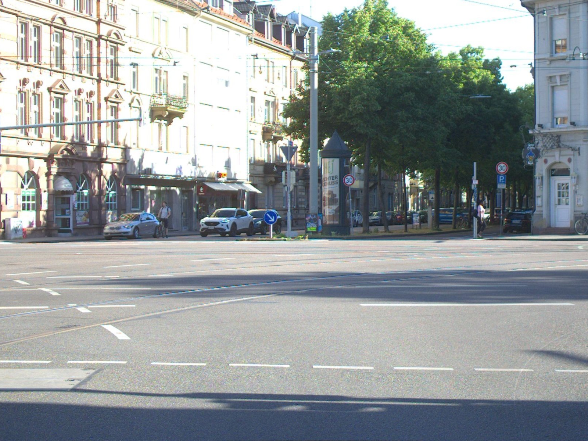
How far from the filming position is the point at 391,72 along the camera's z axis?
69.6 m

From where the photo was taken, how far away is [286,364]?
36.6 ft

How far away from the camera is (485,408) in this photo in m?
9.07

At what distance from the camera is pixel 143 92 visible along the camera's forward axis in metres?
77.6

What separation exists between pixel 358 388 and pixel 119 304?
757cm

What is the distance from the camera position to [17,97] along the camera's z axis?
6329 cm

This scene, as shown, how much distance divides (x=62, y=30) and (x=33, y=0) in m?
3.27

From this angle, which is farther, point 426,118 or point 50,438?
point 426,118

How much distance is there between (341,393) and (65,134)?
60500 millimetres

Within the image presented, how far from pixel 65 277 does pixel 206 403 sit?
46.5 ft

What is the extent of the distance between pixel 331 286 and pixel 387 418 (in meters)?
11.6

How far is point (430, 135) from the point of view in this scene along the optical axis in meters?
69.5

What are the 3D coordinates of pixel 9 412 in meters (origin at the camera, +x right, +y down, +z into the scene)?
(-1.89, 1.27, 8.41)

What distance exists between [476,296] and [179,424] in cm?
1088

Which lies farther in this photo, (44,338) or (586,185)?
(586,185)

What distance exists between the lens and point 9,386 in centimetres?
955

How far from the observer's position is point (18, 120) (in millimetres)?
63499

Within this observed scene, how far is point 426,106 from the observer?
2707 inches

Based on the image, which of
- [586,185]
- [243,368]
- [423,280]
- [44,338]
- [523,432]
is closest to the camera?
[523,432]

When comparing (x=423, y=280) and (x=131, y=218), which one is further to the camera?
(x=131, y=218)

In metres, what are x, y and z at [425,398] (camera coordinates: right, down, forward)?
(0.99, 1.34, 9.52)

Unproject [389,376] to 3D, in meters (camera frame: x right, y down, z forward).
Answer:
(0.80, 1.30, 10.56)

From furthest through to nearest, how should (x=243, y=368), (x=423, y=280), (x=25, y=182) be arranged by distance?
1. (x=25, y=182)
2. (x=423, y=280)
3. (x=243, y=368)
